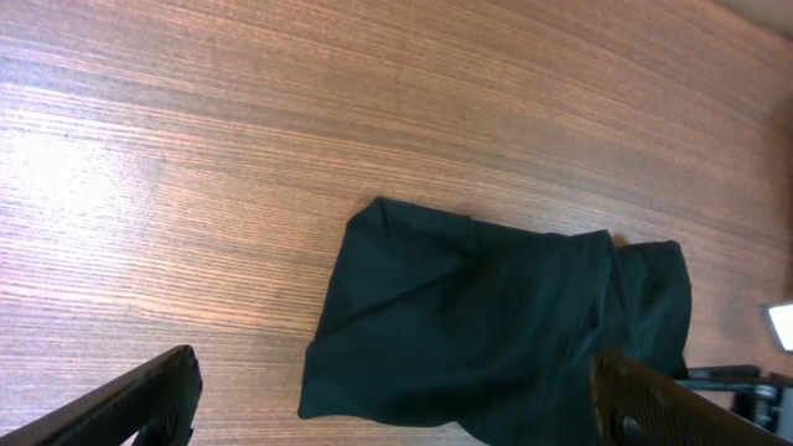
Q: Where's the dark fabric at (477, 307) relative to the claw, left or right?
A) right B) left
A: A
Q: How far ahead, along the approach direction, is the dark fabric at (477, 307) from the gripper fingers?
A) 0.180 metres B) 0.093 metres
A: A
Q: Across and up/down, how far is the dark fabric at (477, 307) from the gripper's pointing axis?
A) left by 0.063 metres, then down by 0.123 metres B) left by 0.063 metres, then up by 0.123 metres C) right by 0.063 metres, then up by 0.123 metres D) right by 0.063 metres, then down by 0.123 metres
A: D
